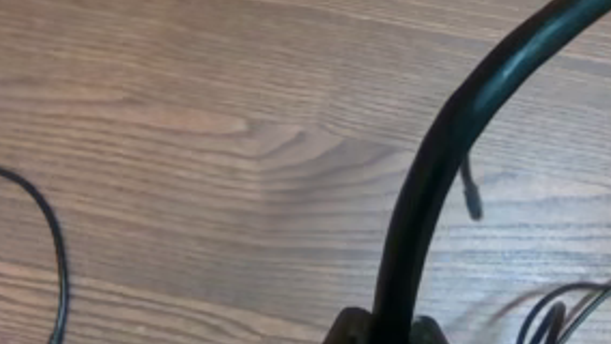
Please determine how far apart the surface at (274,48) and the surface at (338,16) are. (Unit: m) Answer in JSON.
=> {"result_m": 0.051}
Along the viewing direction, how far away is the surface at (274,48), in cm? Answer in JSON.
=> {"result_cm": 49.4}
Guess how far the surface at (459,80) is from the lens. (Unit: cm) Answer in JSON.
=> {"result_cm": 47.9}
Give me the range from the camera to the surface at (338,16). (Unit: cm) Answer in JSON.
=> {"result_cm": 49.5}
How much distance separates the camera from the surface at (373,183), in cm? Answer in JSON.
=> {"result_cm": 47.2}
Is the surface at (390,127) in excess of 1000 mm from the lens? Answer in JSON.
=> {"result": false}
